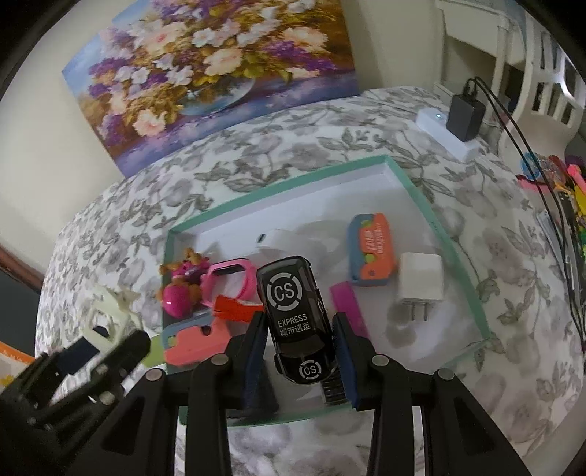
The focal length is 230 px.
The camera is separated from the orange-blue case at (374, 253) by 195 mm.
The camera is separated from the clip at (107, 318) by 121 mm.
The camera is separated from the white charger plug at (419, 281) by 170 mm.
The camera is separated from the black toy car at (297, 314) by 107 mm.
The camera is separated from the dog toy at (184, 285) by 209 mm.
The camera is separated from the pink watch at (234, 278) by 238 mm.
